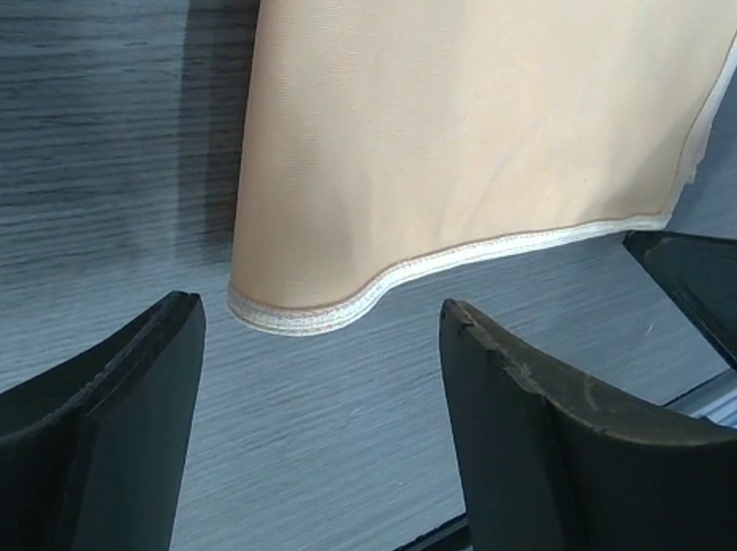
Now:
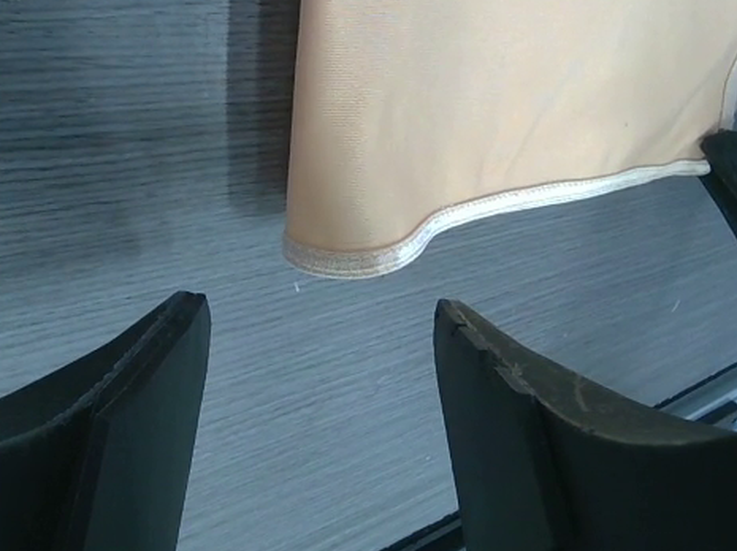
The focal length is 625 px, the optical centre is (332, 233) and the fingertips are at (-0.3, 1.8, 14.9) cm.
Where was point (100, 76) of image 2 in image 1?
[68, 134]
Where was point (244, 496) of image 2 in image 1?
[216, 527]
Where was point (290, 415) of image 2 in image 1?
[262, 449]
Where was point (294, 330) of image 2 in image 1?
[266, 368]
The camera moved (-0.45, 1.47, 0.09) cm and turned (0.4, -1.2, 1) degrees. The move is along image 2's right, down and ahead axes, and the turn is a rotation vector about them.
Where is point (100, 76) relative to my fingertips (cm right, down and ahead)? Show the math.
In image 1: (68, 134)
Lens distortion: small
Without the rotation = (68, 134) rotated by (-0.4, 1.2, -1) degrees = (82, 144)
Disparity in y = 144 - 76 = 68 px
Pixels from centre = 144 - 233 = -89 px
Depth = (focal length * move down - pixels from centre * move ahead) / disparity = (625 * 1.47 - (-89) * 0.09) / 68 = (918.75 - (-8.01)) / 68 = 926.76 / 68 = 13.6 cm
Right of the camera = (x - centre x) * depth / focal length = (100 - 332) * 13.6 / 625 = -5.0 cm
Down from the camera = (y - centre y) * depth / focal length = (76 - 233) * 13.6 / 625 = -3.4 cm
Offset = (right, down, depth) - fingertips = (-5.0, -3.4, 13.6) - (-0.3, 1.8, 14.9) = (-4.7, -5.2, -1.3) cm
Between the fingers? no
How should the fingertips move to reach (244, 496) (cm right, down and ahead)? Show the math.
In image 1: (216, 527)
Lens distortion: small
Without the rotation = (216, 527) rotated by (-0.4, 1.2, -1) degrees = (234, 533)
Disparity in y = 533 - 496 = 37 px
Pixels from centre = 533 - 233 = 300 px
Depth = (focal length * move down - pixels from centre * move ahead) / disparity = (625 * 1.47 - 300 * 0.09) / 37 = (918.75 - 27) / 37 = 891.75 / 37 = 24.1 cm
Right of the camera = (x - centre x) * depth / focal length = (244 - 332) * 24.1 / 625 = -3.4 cm
Down from the camera = (y - centre y) * depth / focal length = (496 - 233) * 24.1 / 625 = 10.1 cm
Offset = (right, down, depth) - fingertips = (-3.4, 10.1, 24.1) - (-0.3, 1.8, 14.9) = (-3.1, 8.3, 9.2) cm
Between the fingers? no
